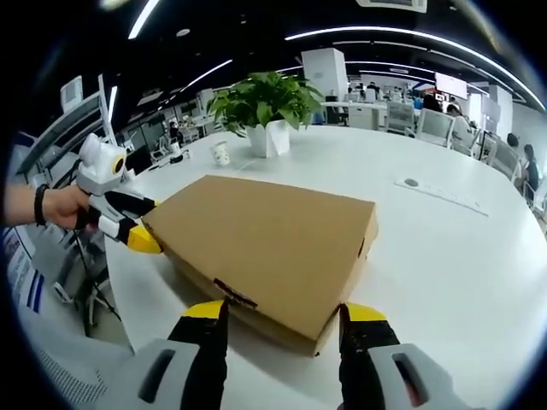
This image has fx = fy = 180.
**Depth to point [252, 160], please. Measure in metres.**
0.610 m or so.

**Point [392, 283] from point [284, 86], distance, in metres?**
Somewhere around 0.580 m.

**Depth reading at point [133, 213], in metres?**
It's about 0.227 m away.

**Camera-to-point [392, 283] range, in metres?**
That's 0.189 m.

